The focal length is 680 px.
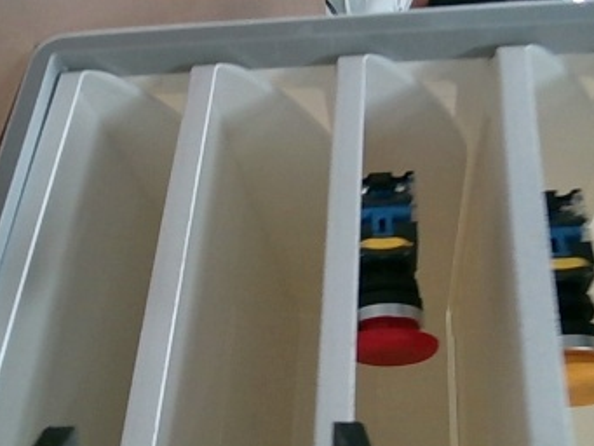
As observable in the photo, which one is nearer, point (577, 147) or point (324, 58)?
point (324, 58)

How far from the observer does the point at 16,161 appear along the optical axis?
0.942 feet

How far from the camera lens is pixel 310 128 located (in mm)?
336

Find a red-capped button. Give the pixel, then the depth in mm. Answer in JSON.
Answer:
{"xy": [391, 337], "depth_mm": 266}

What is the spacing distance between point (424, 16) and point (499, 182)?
0.078 meters

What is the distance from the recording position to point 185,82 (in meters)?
0.318

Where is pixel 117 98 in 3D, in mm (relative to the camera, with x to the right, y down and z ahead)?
(-88, -61, 324)

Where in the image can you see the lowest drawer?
[122, 351]

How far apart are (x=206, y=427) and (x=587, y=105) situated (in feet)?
0.734

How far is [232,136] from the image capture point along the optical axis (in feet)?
1.092

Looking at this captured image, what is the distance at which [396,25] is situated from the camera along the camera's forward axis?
0.292m

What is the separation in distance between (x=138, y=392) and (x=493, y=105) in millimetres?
186

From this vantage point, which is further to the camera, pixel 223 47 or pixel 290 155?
pixel 290 155

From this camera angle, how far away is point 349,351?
23.4 cm

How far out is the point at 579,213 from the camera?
275 mm

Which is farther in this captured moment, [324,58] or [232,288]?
[232,288]

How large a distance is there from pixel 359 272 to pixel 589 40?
0.452 feet

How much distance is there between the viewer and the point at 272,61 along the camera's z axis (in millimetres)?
306

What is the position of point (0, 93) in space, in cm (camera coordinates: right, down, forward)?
(-13.2, -5.8, 29.0)
